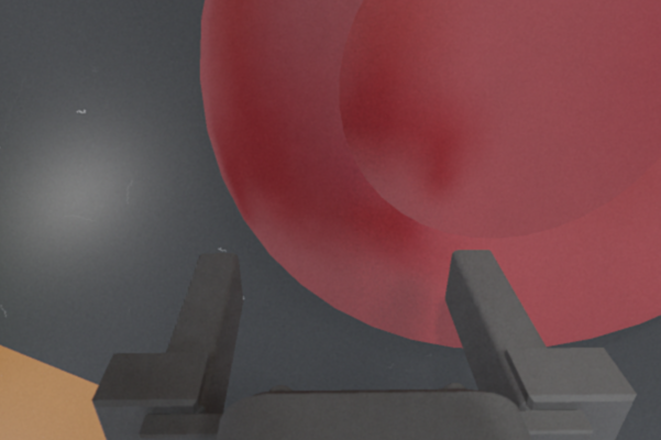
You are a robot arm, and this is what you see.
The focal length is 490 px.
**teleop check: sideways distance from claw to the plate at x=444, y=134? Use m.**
right 0.038

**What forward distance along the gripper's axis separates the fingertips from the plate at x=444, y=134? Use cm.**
4.0

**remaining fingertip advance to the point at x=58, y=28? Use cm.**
5.9

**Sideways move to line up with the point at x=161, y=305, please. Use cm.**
left 8.7

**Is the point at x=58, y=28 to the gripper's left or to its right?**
left

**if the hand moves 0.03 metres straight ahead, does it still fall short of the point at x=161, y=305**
yes

